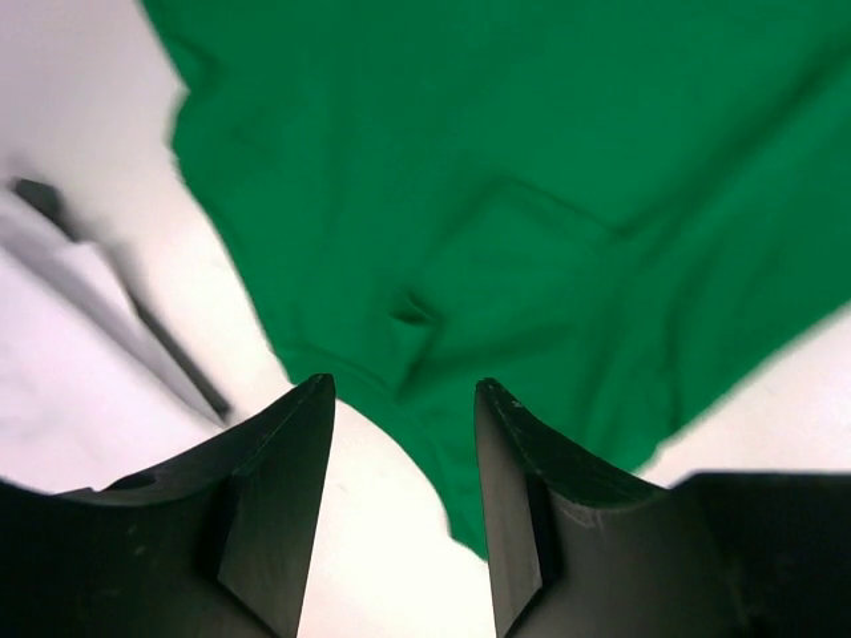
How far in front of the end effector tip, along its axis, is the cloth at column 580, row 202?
The gripper's remaining advance to be level with the cloth at column 580, row 202 is 16.4cm.
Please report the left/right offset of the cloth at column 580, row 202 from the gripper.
The lateral offset of the cloth at column 580, row 202 from the gripper fingertips is 9.7cm to the right.
